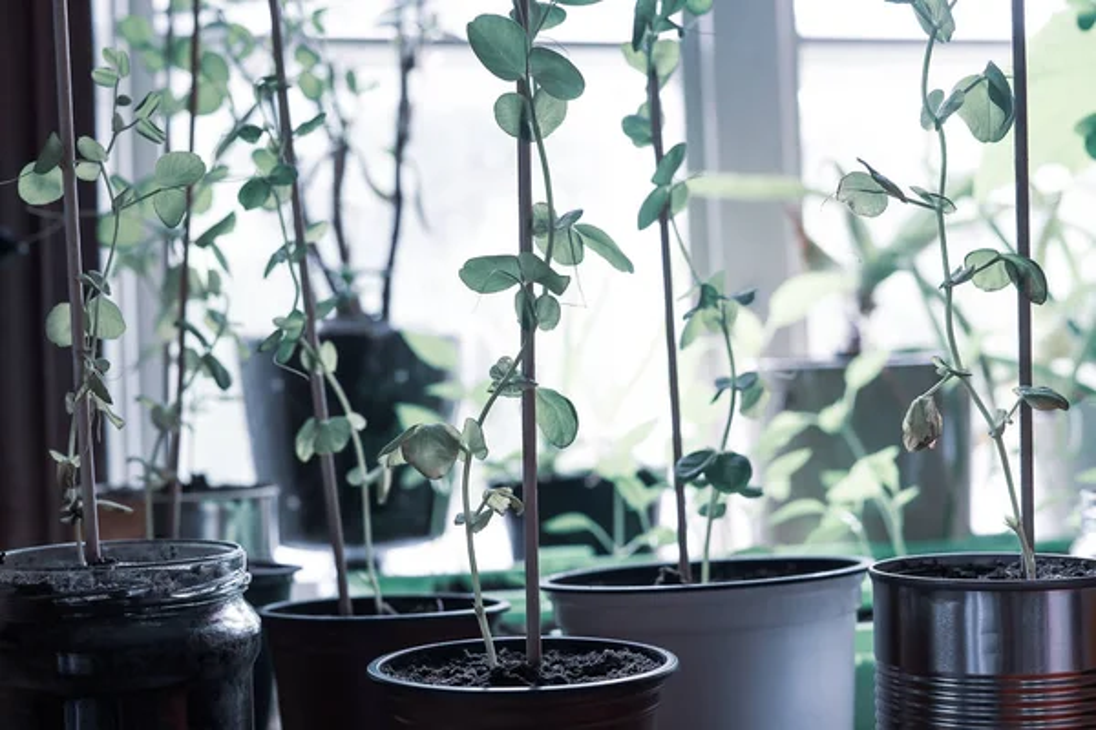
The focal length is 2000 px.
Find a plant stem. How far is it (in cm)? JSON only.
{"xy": [950, 333], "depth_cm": 62.0}
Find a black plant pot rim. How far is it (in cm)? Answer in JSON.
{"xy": [651, 570], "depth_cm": 73.3}
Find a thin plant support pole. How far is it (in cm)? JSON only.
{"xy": [669, 325], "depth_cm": 71.4}
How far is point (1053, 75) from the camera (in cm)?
81.1
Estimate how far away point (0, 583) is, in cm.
60.1
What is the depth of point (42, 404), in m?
0.903
